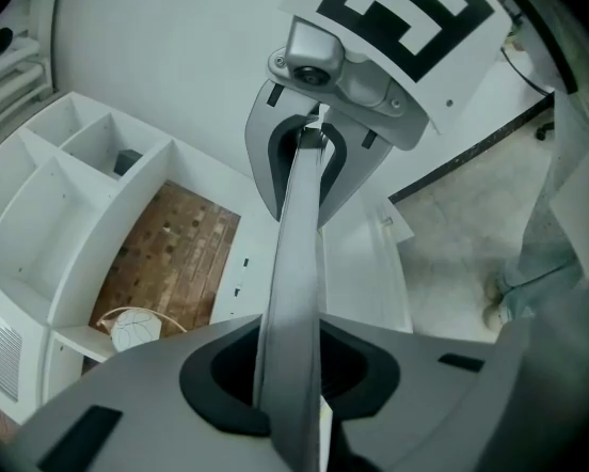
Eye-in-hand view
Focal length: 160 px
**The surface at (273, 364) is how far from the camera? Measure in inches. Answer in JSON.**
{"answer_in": 2.4}

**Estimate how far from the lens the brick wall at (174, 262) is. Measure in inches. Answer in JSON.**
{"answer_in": 22.9}

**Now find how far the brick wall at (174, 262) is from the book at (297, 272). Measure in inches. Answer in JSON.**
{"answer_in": 28.2}

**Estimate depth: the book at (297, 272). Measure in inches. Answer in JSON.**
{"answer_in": 3.6}

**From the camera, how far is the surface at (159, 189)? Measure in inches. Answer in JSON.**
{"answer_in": 24.8}

